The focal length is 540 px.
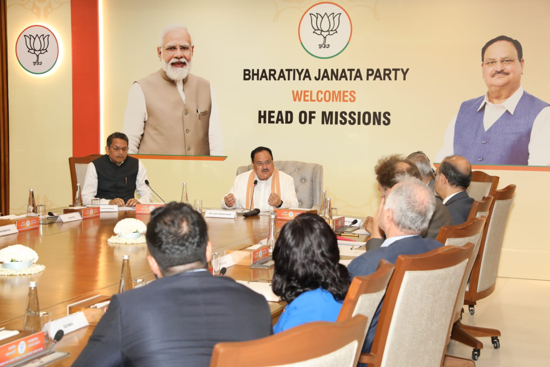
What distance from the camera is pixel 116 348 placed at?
128 centimetres

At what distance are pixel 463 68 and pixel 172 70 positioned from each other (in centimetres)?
328

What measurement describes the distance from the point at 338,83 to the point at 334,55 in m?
0.32

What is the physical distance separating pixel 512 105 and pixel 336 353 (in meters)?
5.16

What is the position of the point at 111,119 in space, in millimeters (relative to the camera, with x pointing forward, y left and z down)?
(6668, 2017, -789)

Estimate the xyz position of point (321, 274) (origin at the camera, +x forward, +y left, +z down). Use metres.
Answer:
(1.78, -0.15, 0.30)

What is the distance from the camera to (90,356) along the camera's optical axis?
130 centimetres

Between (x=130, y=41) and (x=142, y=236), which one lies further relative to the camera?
(x=130, y=41)

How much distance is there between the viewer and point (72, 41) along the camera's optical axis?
6.62 metres

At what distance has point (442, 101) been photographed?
5750 millimetres

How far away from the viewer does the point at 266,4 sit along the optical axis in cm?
617

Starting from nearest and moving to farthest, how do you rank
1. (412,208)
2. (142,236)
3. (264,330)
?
(264,330), (412,208), (142,236)

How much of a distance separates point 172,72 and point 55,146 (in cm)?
179

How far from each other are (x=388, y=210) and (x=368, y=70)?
3896 millimetres

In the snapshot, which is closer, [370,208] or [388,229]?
[388,229]

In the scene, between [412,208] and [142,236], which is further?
[142,236]

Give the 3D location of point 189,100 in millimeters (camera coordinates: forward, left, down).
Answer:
(6410, 1015, -983)

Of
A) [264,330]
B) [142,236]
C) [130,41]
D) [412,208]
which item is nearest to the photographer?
[264,330]

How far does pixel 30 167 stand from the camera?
687 centimetres

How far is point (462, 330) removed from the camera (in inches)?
147

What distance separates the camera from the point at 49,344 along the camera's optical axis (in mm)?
1577

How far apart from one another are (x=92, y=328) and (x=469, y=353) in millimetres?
2786

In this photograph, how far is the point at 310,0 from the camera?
6.04 metres
